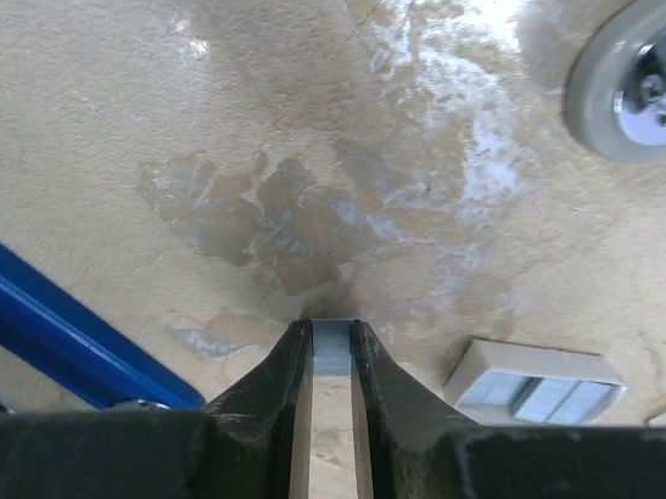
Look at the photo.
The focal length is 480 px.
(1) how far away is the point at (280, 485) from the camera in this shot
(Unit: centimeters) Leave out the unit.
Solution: 6.0
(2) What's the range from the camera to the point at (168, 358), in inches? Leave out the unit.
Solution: 6.3
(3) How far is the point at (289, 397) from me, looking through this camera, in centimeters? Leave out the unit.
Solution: 8.5
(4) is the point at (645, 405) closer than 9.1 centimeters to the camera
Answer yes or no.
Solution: No
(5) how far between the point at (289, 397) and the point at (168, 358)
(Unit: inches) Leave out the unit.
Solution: 3.5
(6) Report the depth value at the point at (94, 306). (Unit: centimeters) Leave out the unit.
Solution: 14.4
